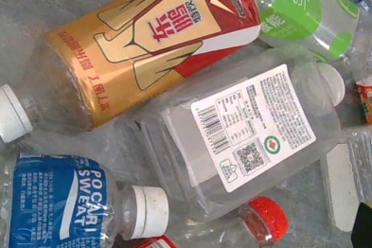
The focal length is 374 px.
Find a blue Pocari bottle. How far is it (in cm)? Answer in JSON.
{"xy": [47, 216], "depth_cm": 18.3}
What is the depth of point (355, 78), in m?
0.339
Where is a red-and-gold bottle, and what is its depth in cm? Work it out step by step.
Position in the image: (141, 41)
Edge pixels: (97, 10), (142, 100)
Size in the image = sqrt((142 - 97)^2 + (100 - 10)^2) = 101 px
Actual size ≈ 6.0 cm
Distance = focal length * actual size / size in the image = 374 * 6.0 / 101 = 22.2 cm
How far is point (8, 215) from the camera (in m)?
0.179
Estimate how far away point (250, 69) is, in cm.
25.8
